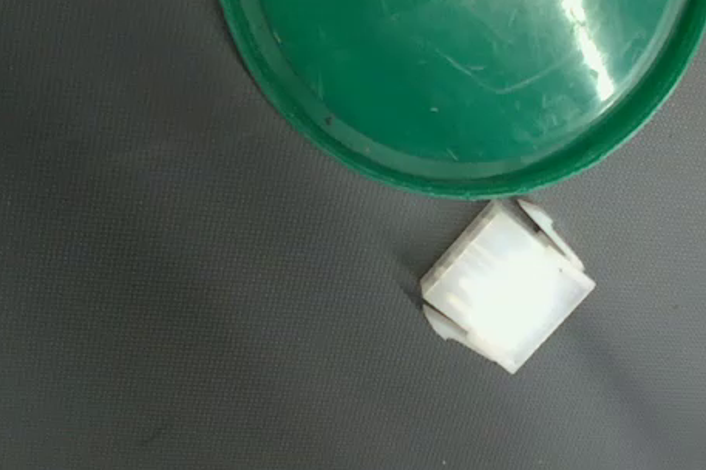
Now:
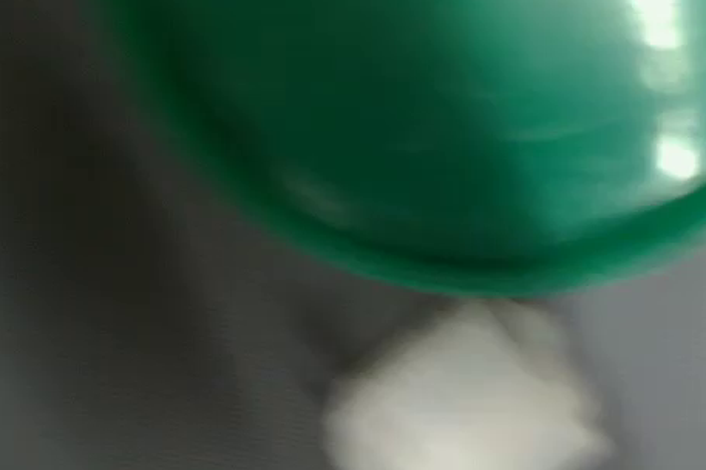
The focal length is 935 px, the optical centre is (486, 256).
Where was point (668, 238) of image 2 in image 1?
[604, 139]
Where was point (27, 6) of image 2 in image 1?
[199, 65]
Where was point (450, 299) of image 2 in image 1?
[476, 207]
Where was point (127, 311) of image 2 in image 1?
[276, 250]
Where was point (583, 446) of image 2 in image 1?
[580, 293]
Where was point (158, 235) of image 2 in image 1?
[290, 196]
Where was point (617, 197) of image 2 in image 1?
[568, 119]
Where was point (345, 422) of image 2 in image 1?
[424, 298]
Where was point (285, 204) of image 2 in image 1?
[366, 159]
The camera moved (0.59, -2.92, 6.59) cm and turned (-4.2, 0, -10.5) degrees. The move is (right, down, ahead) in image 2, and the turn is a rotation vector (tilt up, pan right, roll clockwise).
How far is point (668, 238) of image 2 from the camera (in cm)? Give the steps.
In image 1: (604, 139)
Lens distortion: small
With the camera's turn undone = (604, 139) rotated by (4.2, 0, 10.5) degrees = (631, 93)
Shift in y = 93 - 238 = -145 px
Pixels from centre = 93 - 256 = -163 px
Depth = (focal length * move down - pixels from centre * move ahead) / shift = (935 * (-2.92) - (-163) * 6.59) / (-145) = (-2730.2 - (-1074.17)) / (-145) = -1656.03 / (-145) = 11.4 cm
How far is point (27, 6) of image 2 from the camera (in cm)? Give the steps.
In image 1: (199, 65)
Lens distortion: small
With the camera's turn undone = (199, 65) rotated by (4.2, 0, 10.5) degrees = (240, -58)
Shift in x = 240 - 27 = 213 px
Pixels from centre = 240 - 486 = -246 px
Depth = (focal length * move right - pixels from centre * move ahead) / shift = (935 * 0.59 - (-246) * 6.59) / 213 = (551.65 - (-1621.14)) / 213 = 2172.79 / 213 = 10.2 cm
